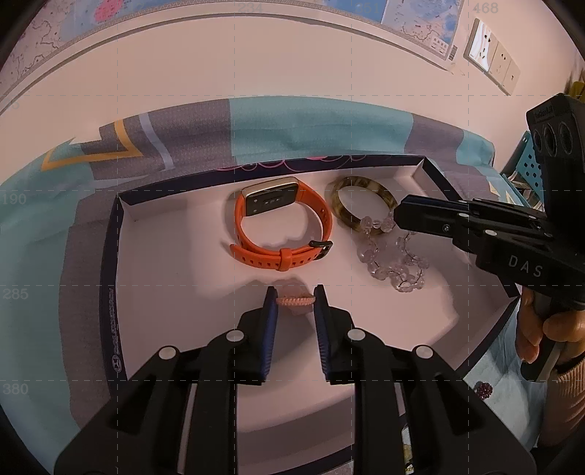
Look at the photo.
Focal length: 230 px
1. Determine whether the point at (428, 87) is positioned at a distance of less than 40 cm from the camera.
Yes.
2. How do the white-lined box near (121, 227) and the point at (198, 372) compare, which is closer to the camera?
The point at (198, 372).
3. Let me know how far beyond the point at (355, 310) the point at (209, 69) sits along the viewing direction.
2.7 cm.
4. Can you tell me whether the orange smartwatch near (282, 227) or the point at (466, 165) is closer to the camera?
The orange smartwatch near (282, 227).
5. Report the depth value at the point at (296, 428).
8.8 cm.
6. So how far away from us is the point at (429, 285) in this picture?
15.2 cm.
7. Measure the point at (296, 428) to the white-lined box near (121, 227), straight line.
16.6 cm.
